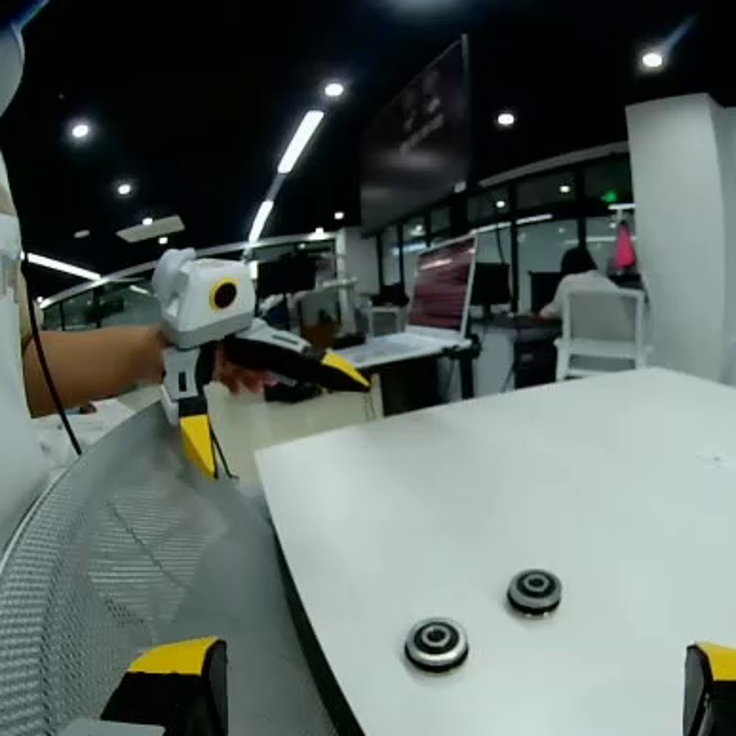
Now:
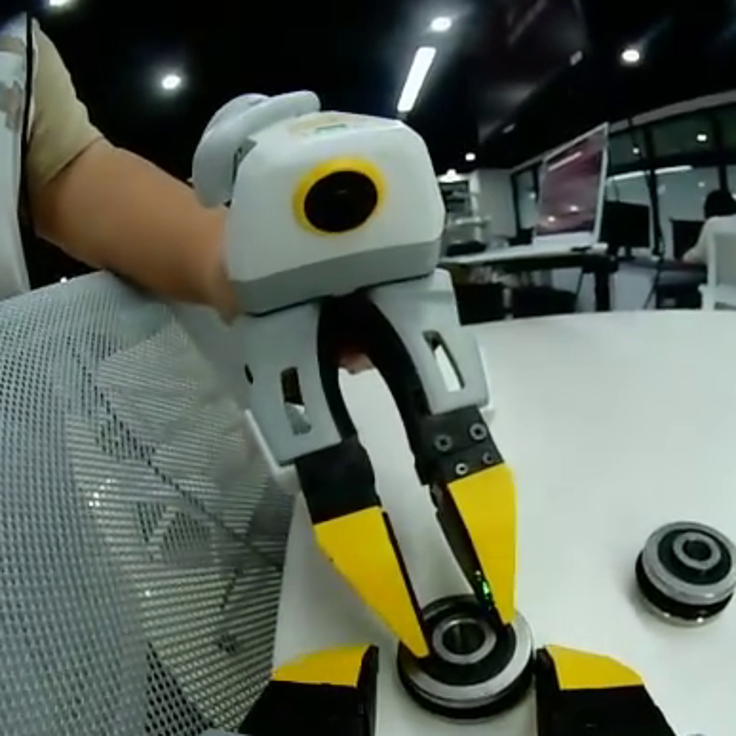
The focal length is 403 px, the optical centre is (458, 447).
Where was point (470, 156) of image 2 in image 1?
[339, 215]
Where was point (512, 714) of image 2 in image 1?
[463, 669]
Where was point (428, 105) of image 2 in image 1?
[309, 165]
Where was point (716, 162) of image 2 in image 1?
[576, 214]
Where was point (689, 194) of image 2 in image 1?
[548, 243]
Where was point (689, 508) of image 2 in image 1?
[534, 560]
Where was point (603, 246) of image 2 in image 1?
[469, 341]
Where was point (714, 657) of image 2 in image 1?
[554, 632]
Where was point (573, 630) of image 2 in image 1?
[481, 629]
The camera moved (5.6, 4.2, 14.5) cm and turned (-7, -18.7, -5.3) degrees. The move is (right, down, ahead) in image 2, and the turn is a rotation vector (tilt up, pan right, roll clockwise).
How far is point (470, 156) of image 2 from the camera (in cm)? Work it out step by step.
Same point in image 1: (339, 215)
Lens distortion: too large to triangulate
Estimated depth: about 391.2 cm
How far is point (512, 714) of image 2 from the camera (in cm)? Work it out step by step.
Same point in image 1: (463, 669)
Lens distortion: too large to triangulate
Estimated depth: about 10.5 cm
